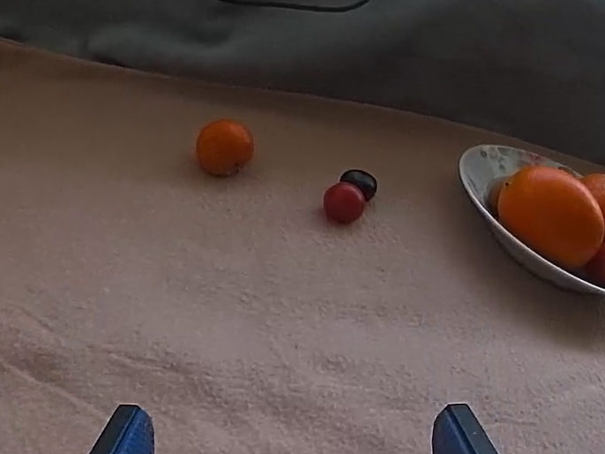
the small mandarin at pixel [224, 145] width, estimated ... 38 millimeters.
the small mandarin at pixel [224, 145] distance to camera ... 328 millimeters.
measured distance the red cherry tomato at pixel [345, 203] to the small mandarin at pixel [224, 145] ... 83 millimeters.
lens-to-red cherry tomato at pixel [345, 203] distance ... 326 millimeters.
